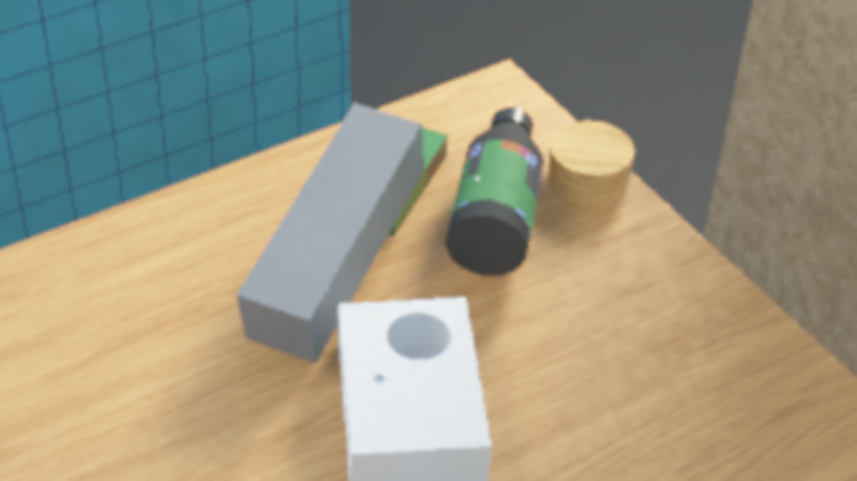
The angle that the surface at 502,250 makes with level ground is 90°.
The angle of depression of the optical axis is 44°.
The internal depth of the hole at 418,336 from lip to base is 1.2 inches.
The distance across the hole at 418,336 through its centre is 1.5 inches.
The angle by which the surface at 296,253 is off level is 9°.
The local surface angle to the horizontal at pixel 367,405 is 0°.
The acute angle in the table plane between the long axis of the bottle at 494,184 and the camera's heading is 8°.
